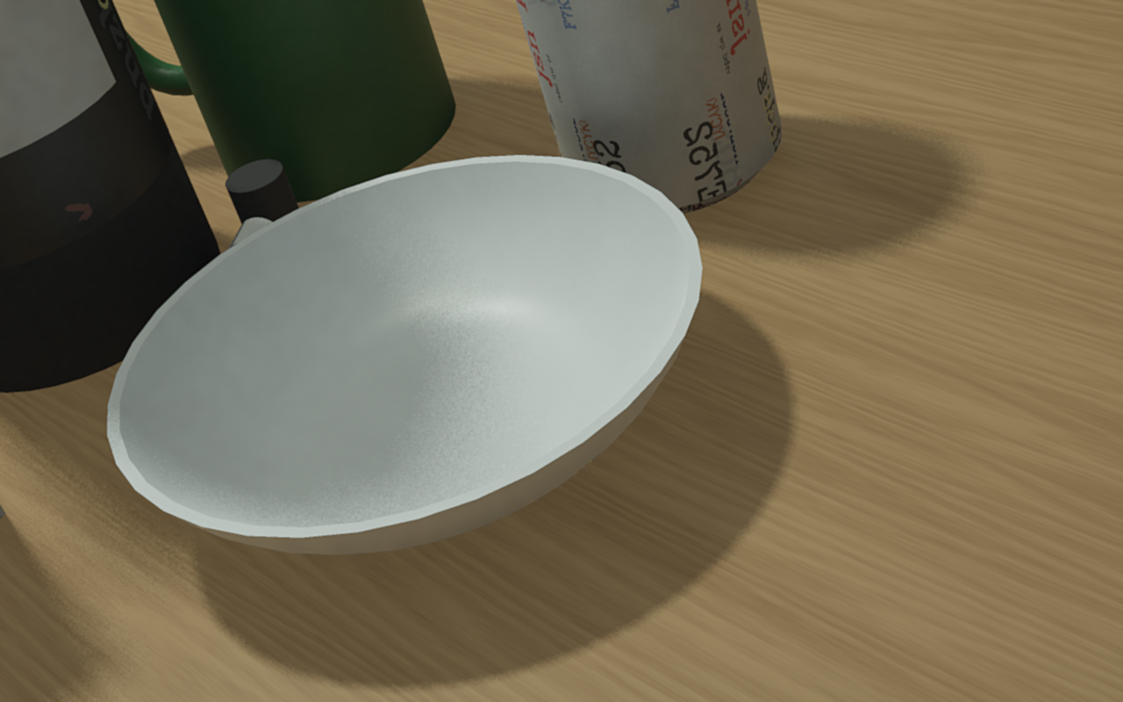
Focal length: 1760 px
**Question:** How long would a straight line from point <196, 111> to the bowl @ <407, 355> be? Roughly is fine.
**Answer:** 20cm

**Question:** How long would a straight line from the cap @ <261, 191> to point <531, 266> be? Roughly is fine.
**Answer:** 10cm

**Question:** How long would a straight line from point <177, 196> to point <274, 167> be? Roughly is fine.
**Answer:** 4cm

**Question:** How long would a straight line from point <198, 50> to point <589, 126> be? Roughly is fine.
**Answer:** 13cm

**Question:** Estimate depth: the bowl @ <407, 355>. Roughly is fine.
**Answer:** 46cm

